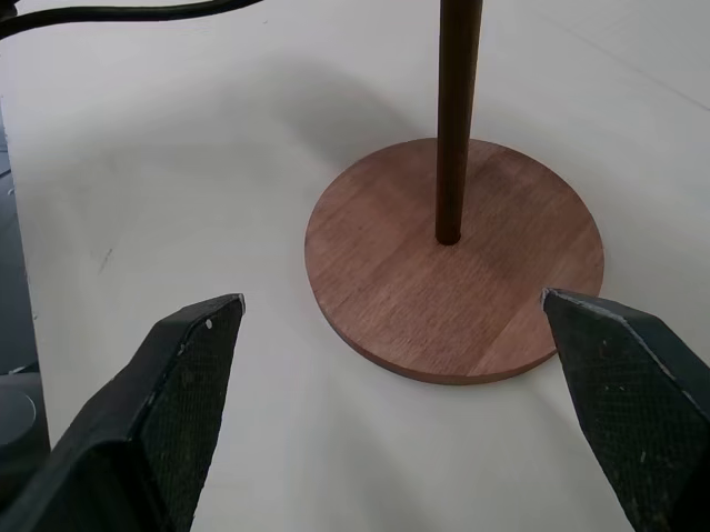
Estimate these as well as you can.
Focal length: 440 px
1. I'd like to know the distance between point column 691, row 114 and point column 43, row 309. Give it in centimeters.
37.9 cm
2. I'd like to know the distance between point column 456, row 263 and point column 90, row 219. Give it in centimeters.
20.7 cm
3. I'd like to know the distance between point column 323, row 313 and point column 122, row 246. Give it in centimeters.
12.3 cm
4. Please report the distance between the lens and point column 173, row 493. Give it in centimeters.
6.4 cm
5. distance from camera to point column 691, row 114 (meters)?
0.263 m
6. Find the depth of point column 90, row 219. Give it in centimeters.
25.0 cm
